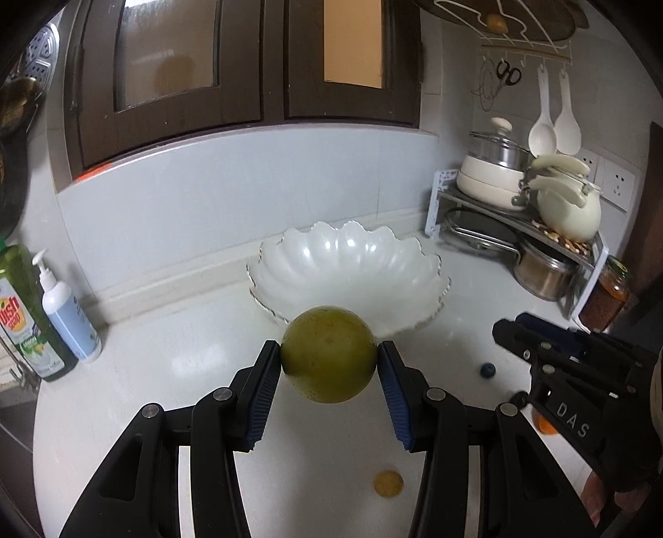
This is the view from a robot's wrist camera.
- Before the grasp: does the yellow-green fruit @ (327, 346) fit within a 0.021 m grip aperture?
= No.
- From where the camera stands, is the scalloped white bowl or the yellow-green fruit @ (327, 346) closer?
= yellow-green fruit
